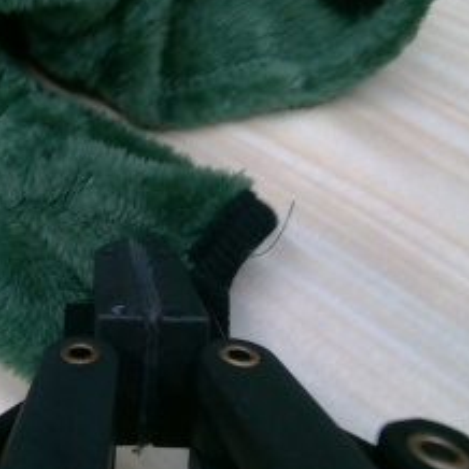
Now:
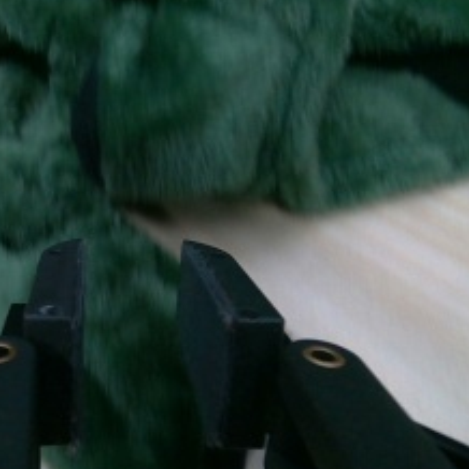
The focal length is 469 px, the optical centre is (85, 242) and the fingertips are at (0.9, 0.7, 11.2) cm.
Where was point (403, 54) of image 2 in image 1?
out of view
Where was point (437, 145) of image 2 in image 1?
[293, 60]
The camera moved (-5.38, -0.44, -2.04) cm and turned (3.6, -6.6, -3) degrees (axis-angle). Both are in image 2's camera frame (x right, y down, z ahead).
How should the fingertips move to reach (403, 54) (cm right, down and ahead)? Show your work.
Same point in image 1: out of view, so can't triangulate
Depth ≈ 17.3 cm
Right of the camera ≈ 11.9 cm
Down from the camera ≈ -7.0 cm
Offset = (right, down, depth) - fingertips = (11.9, -7.0, 17.3) - (0.9, 0.7, 11.2) = (11.0, -7.7, 6.1) cm
If I closed now, would that point be between the fingertips? no
